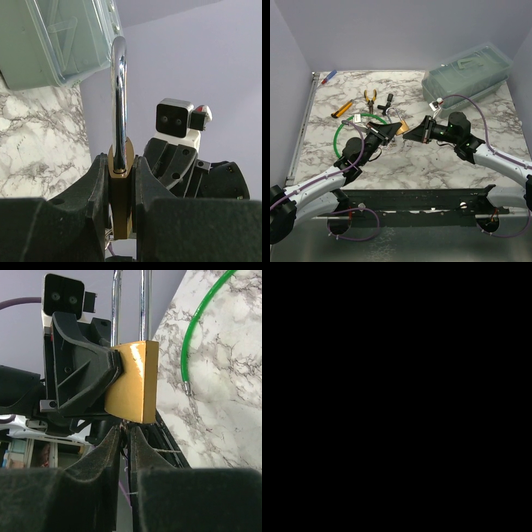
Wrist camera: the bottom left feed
Depth comparison between the padlock located at (132,382) and the spot at (35,339): which is farther?
1) the spot at (35,339)
2) the padlock located at (132,382)
Answer:
1
Camera-wise, the spot at (180,280) or the spot at (112,513), which is closer?
1) the spot at (180,280)
2) the spot at (112,513)
Answer:
2
Give me the depth of the spot at (42,404).
1) 41 millimeters
2) 68 millimeters
3) 112 millimeters
4) 185 millimeters
Answer:
4
How much greater is the camera distance to the spot at (8,365) than to the spot at (10,480)?
1) 332 millimeters
2) 604 millimeters
Answer:
2
